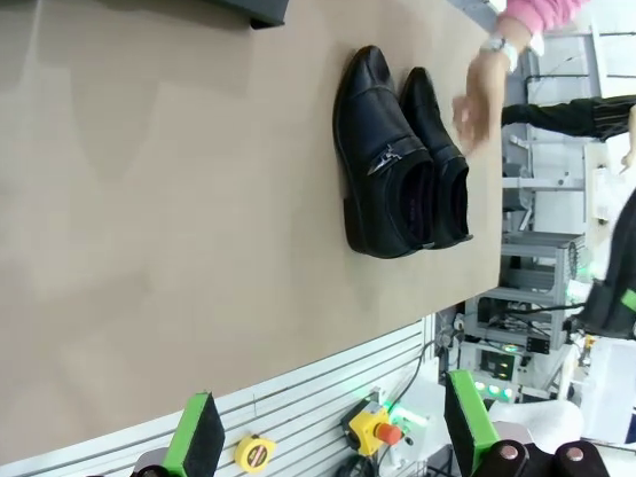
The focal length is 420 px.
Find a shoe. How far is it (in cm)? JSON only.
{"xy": [389, 167], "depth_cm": 45.8}
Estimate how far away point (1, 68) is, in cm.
22.2
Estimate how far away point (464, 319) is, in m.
2.668
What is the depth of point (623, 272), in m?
0.517
